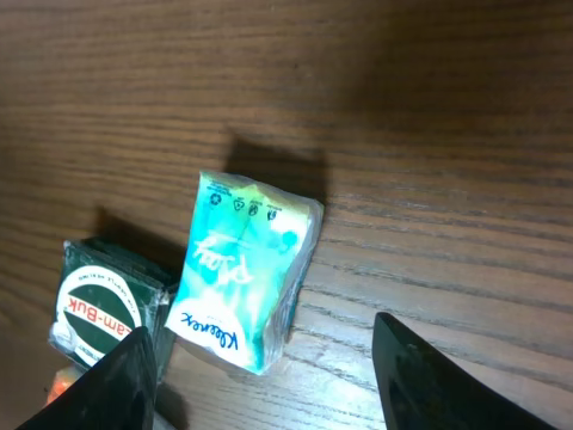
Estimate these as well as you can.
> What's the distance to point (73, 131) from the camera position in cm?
20.9 cm
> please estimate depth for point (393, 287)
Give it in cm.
16.7 cm
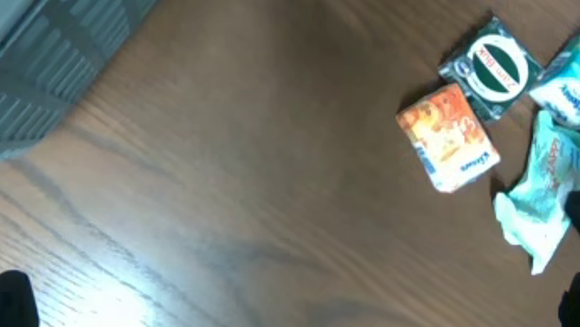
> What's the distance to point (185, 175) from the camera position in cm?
42.9 cm
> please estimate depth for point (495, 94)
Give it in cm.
44.3 cm
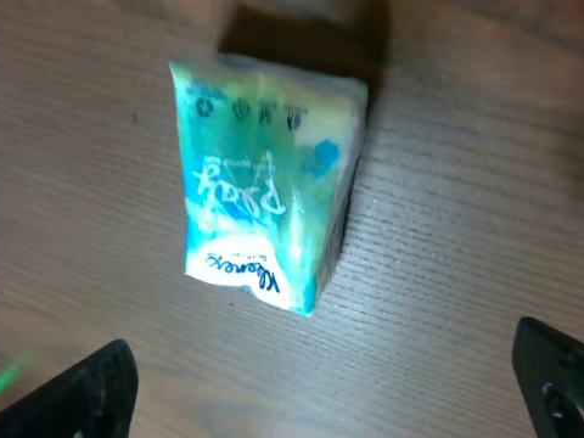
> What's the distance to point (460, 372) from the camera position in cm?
16.2 cm
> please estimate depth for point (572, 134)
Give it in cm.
10.4 cm
